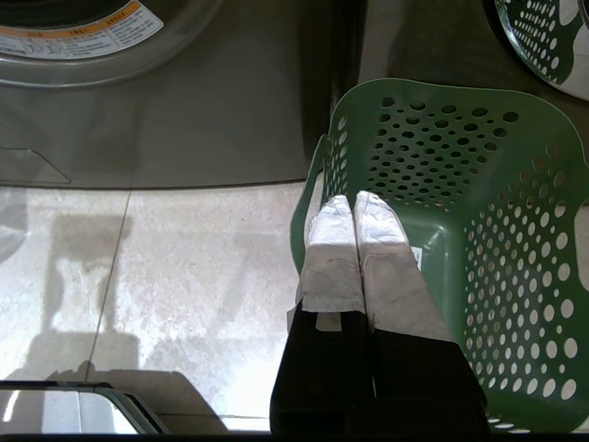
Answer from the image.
What's the spatial distance between pixel (506, 19) and the laundry basket at (515, 245) in mm?
294 millimeters

What depth does the camera see pixel (504, 55) at in mm?
410 millimeters

Range to the laundry basket at (515, 245) in mm?
522 millimeters

What is the depth value of pixel (23, 300) in mm?
699 millimeters

need distance pixel (504, 55) to pixel (354, 38)
Report lengths in mm.
169 millimeters

Compare the depth of pixel (506, 19) and pixel (354, 38); which is closer to the camera?
pixel (506, 19)

depth of pixel (508, 404)
Report lengths in mm.
418 millimeters

Would you say pixel (41, 104) is behind pixel (537, 264), depth-wise, from the camera's view? Yes or no?
yes

